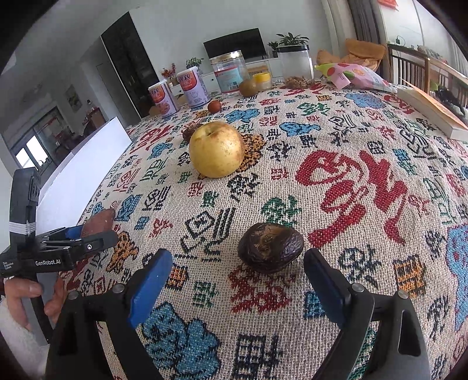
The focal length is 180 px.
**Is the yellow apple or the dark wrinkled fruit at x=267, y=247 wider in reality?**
The yellow apple

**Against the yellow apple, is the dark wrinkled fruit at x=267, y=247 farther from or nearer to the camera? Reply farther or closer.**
Closer

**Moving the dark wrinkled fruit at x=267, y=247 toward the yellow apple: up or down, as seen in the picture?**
Up

